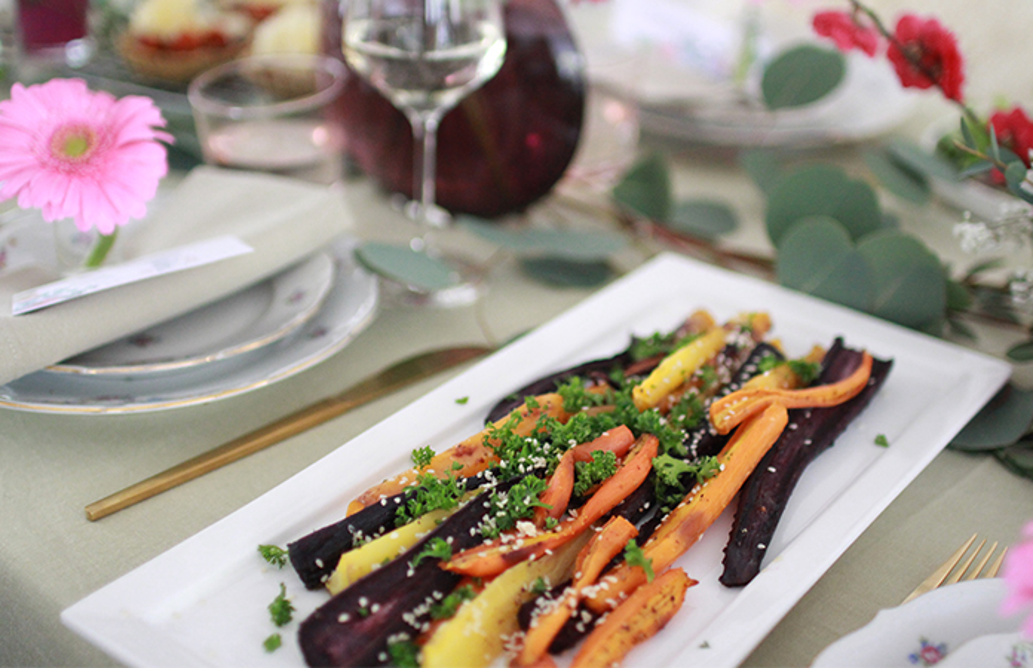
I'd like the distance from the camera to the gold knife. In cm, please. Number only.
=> 56.4
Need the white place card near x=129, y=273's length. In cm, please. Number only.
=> 11.4
